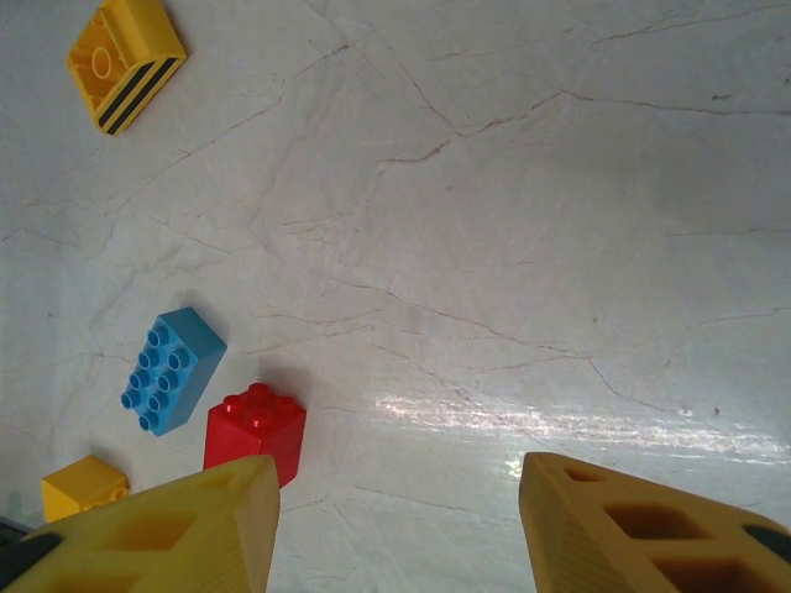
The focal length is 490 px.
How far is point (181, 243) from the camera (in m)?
0.245
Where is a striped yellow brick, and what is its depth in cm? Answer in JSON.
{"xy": [125, 46], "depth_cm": 20.7}
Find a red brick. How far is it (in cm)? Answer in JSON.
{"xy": [256, 426], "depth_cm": 20.7}
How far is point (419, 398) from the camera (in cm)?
19.8
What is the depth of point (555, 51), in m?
0.150
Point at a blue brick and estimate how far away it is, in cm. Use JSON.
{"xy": [174, 372], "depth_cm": 23.9}
